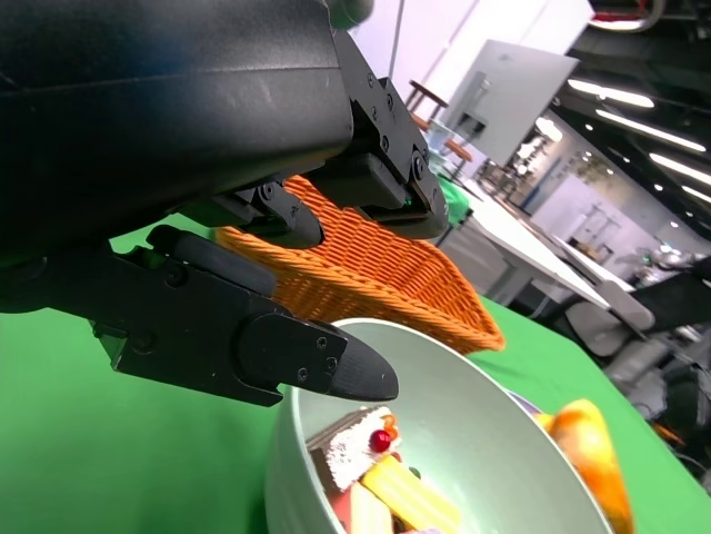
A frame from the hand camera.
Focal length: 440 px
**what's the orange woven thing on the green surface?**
a wicker-style basket

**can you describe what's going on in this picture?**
a black robot gripper is hovering over a pale green container with some colourful items inside, including a yellow block-like piece and something that looks like a slice of cake. an orange woven basket sits behind it on a bright green surface. further back there's a big indoor space with white tables and strip lights on a dark ceiling.

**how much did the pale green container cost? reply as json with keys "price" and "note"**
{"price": null, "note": "can't tell the price from the photo"}

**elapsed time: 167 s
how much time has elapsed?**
167 s

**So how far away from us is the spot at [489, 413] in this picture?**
31.8 cm

